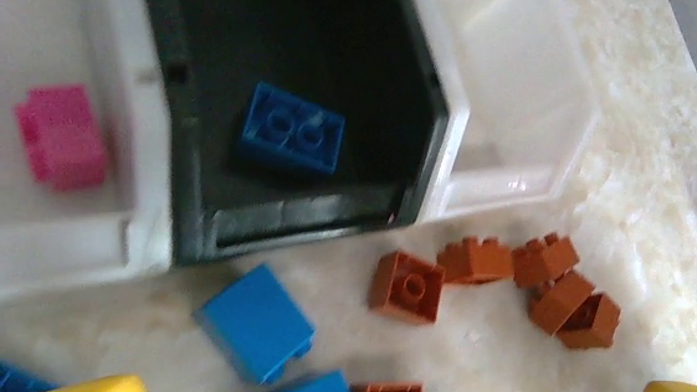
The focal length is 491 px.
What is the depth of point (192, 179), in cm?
17.3
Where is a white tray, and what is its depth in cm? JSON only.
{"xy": [105, 0], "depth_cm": 16.5}
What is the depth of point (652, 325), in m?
0.390
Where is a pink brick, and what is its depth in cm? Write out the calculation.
Pixel: (60, 135)
Edge pixels: (47, 87), (78, 189)
Size in pixels = √((78 - 47)² + (189 - 87)²) = 107 px
Physical size ≈ 4.1 cm
Distance from the camera = focal length · physical size / size in pixels = 491 · 4.1 / 107 = 18.8 cm
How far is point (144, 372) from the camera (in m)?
0.203
